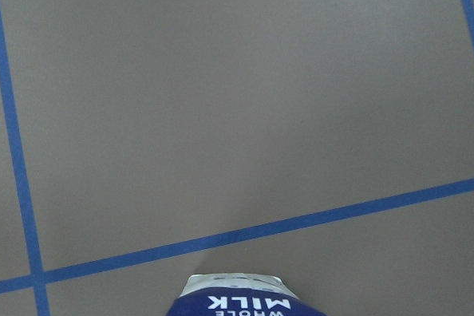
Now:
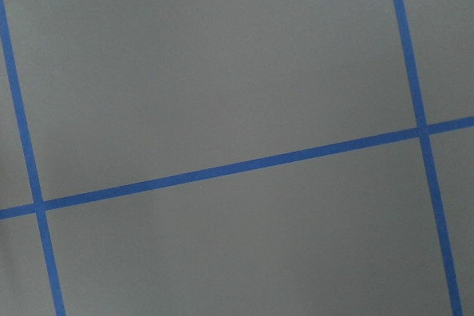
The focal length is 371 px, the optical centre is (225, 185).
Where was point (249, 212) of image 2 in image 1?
[307, 283]
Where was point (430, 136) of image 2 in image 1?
out of view
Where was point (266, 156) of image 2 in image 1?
[327, 212]
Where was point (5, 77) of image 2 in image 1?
[0, 116]
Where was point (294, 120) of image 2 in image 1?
[360, 167]
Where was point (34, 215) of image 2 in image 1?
[32, 289]
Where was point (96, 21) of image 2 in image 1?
[115, 50]
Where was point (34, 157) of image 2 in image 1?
[34, 215]
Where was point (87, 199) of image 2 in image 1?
[100, 269]
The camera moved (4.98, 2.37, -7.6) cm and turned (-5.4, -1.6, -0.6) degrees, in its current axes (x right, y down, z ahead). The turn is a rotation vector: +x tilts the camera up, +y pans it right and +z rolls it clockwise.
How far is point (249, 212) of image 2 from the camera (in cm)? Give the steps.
Match in image 1: (307, 283)
Lens distortion: small
Without the rotation = (307, 283) rotated by (5.4, 1.6, 0.6) degrees = (315, 248)
Shift in x = 315 - 249 = 66 px
Pixels from centre = 315 - 225 = 90 px
Depth = (focal length · move right - pixels from centre · move ahead) / shift = (371 · 4.98 - 90 · (-7.6)) / 66 = (1847.58 - (-684)) / 66 = 2531.58 / 66 = 38.4 cm
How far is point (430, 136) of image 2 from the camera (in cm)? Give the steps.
Match in image 1: out of view, so can't triangulate
Depth by eye ≈ 37.5 cm
